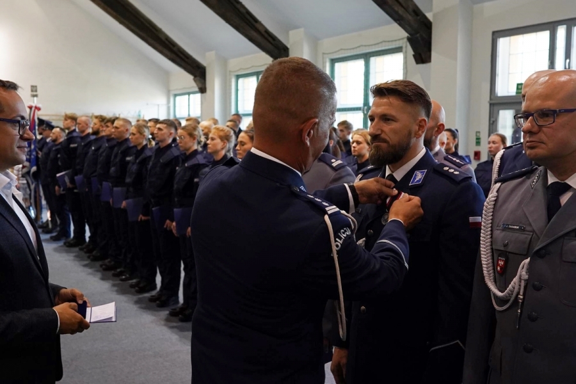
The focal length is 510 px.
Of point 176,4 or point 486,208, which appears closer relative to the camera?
point 486,208

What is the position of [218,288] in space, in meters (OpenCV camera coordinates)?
(-0.18, 0.26, 1.36)

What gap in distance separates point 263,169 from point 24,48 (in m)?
13.5

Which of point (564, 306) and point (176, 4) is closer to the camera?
point (564, 306)

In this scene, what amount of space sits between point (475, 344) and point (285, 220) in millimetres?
800

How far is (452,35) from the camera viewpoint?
6.84 m

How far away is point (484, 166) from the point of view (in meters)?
6.03

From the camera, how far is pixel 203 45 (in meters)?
11.8

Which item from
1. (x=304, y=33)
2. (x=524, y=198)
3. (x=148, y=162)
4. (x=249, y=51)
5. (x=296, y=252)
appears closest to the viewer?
(x=296, y=252)

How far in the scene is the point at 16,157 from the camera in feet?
5.76

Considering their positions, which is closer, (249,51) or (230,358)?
(230,358)

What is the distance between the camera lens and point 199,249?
4.60 ft

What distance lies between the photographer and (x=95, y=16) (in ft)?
44.1

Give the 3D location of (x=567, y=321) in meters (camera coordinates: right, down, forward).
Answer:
(0.73, 0.34, 1.34)

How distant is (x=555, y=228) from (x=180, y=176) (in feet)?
11.5

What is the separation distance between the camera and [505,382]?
1.47 metres

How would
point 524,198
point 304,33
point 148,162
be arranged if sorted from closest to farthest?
point 524,198 < point 148,162 < point 304,33

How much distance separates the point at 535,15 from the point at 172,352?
227 inches

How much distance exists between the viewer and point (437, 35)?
23.1ft

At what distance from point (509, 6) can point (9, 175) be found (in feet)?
21.4

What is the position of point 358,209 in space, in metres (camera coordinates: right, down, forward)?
(0.28, 0.07, 2.01)

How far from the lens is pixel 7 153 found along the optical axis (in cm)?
172

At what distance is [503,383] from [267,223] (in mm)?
853
